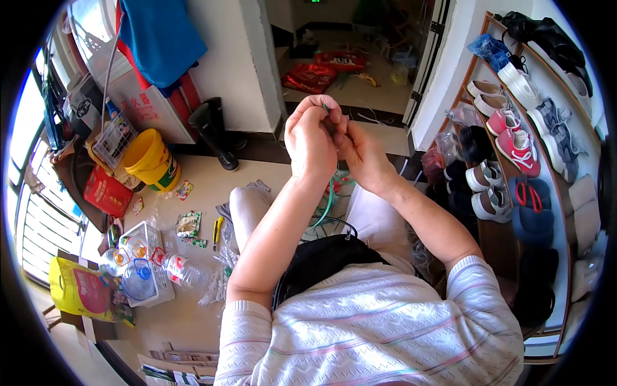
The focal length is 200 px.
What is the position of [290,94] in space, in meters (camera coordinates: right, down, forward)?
(-0.183, -0.781, 1.548)

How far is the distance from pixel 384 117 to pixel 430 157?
1.554 ft

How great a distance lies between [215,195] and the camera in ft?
3.406

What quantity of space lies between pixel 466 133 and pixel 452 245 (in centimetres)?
58.7

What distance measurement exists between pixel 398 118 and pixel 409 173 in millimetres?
426

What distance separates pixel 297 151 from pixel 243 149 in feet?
3.447

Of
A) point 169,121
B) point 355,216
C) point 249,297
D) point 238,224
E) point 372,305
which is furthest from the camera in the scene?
point 169,121

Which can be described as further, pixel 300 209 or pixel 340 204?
pixel 340 204

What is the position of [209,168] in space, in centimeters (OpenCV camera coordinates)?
(-64.5, -11.3, 112.1)

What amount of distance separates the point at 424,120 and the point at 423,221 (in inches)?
34.71

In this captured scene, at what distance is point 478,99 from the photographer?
0.468 m

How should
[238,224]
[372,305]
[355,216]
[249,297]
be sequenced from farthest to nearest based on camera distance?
1. [355,216]
2. [238,224]
3. [249,297]
4. [372,305]

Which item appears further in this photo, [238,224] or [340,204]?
[340,204]

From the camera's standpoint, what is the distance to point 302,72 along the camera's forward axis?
1.503m

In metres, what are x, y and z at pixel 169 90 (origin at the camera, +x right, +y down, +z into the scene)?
(-0.629, -0.422, 0.628)

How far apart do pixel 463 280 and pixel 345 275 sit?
197 millimetres

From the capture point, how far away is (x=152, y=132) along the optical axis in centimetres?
87.1

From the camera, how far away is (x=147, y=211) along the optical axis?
3.267ft

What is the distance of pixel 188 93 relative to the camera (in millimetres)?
802

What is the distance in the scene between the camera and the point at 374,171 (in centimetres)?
24.3

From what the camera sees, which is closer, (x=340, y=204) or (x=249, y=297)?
(x=249, y=297)

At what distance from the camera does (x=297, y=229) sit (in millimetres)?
260

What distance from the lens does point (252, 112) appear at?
3.282 ft
